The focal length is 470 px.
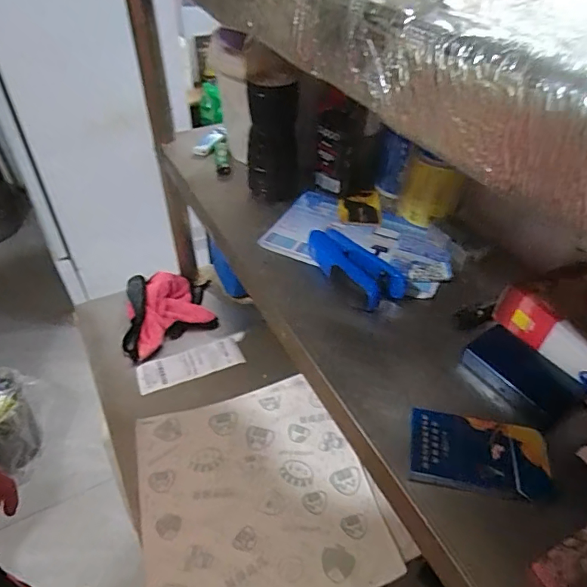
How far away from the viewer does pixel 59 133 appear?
121.8 cm

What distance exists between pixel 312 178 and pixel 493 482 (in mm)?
417

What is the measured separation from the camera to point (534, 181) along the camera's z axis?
0.16 metres

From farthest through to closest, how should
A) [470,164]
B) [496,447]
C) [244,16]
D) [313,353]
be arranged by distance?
[313,353]
[496,447]
[244,16]
[470,164]

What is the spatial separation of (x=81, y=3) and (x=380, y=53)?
981 mm

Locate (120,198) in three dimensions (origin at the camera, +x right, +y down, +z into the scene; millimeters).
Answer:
(-485, -267, 1314)

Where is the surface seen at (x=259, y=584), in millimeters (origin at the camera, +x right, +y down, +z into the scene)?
(-37, 318, 510)

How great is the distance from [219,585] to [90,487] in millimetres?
987

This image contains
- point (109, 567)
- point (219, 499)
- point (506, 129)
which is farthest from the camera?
point (109, 567)

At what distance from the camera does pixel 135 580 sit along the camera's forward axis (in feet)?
3.96

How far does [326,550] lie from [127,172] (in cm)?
105.0

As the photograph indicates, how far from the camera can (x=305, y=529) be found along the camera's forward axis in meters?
0.56

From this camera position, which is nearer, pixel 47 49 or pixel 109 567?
pixel 47 49

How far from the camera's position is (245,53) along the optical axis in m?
0.49

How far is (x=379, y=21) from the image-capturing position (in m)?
0.20

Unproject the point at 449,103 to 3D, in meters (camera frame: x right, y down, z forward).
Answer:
(0.060, -0.073, 0.180)

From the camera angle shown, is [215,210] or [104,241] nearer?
[215,210]

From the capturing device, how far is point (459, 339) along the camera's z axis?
43.8 centimetres

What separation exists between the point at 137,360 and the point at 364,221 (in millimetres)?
435

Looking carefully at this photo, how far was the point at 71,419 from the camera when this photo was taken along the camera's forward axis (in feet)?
4.75

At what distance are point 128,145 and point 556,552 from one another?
3.853ft

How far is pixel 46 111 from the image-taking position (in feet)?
3.89

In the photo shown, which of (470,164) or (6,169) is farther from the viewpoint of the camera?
(6,169)
